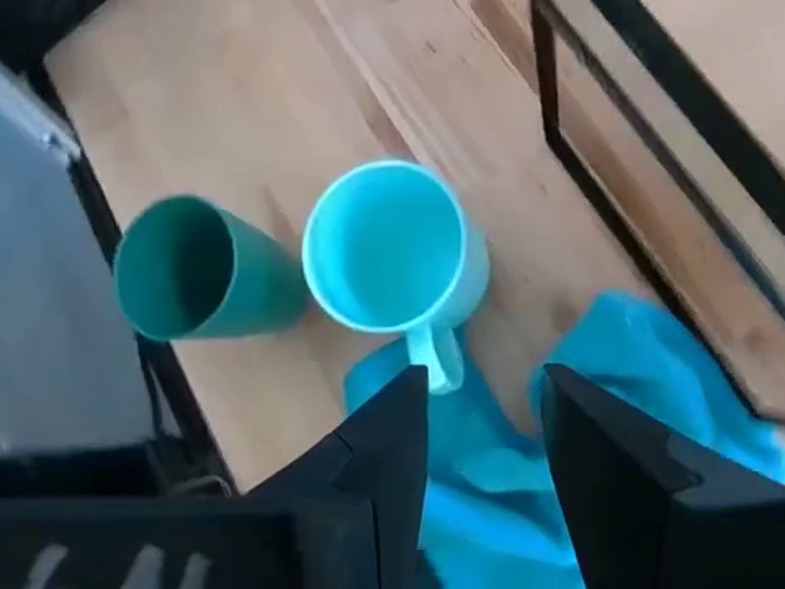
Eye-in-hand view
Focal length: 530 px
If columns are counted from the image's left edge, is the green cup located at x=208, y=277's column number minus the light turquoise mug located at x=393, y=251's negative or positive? Negative
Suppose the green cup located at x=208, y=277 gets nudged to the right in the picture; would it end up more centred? Yes
